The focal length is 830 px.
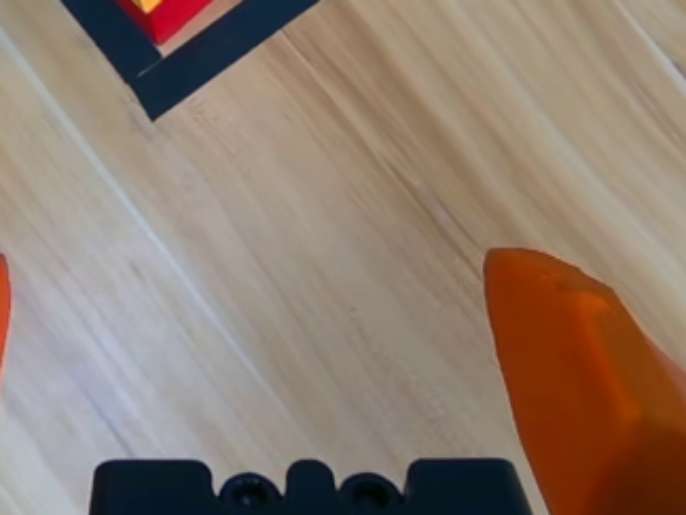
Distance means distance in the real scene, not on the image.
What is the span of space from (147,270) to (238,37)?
0.11 meters

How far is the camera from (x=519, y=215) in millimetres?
359

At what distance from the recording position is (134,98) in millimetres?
343

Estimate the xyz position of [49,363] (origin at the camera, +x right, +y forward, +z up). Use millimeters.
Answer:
(-121, 331, -44)

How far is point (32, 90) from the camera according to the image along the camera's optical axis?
0.34 m

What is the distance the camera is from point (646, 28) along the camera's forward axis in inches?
14.59

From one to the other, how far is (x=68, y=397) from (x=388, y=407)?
13.1 cm

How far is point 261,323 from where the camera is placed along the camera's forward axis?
0.34 meters

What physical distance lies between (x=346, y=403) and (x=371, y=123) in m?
0.12

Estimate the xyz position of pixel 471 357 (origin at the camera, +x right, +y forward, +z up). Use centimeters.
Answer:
(5.1, 35.2, -4.0)

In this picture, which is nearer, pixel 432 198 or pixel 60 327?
pixel 60 327

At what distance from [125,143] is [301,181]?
76 mm

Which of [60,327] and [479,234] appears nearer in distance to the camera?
[60,327]

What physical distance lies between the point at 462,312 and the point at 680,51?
145 mm

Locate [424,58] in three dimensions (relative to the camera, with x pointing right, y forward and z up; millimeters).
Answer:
(34, 359, 84)

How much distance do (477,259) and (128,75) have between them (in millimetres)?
166

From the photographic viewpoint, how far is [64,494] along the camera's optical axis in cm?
32.8

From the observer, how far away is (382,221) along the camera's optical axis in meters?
0.35

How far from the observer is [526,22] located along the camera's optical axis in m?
0.36

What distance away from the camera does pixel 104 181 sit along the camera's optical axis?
33.9cm

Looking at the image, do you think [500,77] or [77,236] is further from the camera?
[500,77]
